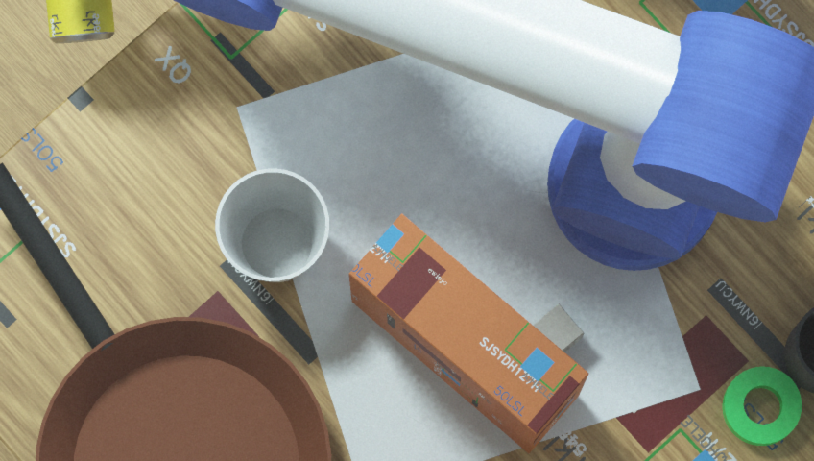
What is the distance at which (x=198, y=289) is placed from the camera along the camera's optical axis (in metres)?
2.889

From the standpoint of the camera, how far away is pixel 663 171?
2.483 m

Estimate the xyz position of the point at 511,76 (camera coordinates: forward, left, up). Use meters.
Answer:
(2.554, -0.076, 0.113)

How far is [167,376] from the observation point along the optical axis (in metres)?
2.873

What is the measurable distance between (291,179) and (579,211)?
0.772ft

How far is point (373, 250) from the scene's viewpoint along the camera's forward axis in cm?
273.0

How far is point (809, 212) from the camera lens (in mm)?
2899

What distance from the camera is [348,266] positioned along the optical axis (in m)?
2.891

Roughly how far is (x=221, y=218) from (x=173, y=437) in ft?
0.642

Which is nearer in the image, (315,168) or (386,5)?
(386,5)

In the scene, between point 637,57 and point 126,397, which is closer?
point 637,57

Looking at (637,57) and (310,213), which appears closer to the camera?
(637,57)

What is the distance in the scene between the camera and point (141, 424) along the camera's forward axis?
286.7 cm

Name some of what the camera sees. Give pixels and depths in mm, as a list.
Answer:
- cup (272,225): 2893 mm

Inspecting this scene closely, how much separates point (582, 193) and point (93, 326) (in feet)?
1.362

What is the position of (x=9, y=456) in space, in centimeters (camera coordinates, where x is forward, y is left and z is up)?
(347.4, 39.6, -22.5)

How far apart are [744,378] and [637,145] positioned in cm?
31.1

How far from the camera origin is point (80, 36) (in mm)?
2818
